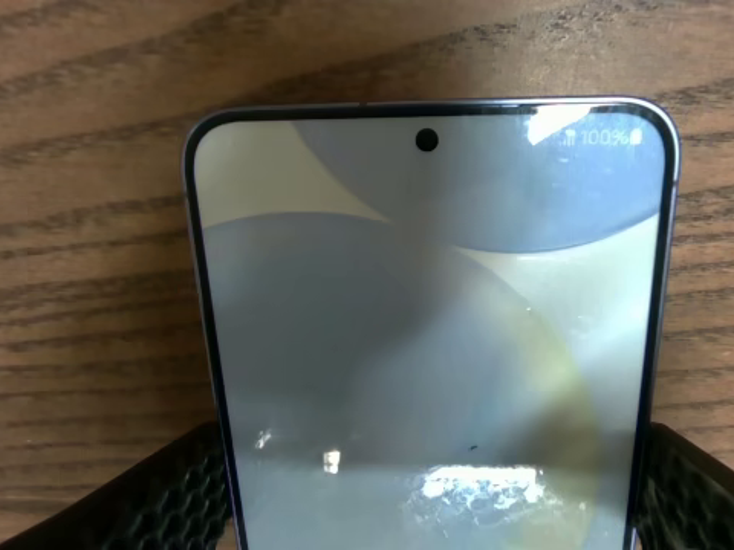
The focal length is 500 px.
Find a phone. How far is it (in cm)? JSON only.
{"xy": [430, 237], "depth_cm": 7.7}
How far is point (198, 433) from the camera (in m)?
0.088
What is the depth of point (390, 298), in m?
0.080
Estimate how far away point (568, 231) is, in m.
0.076
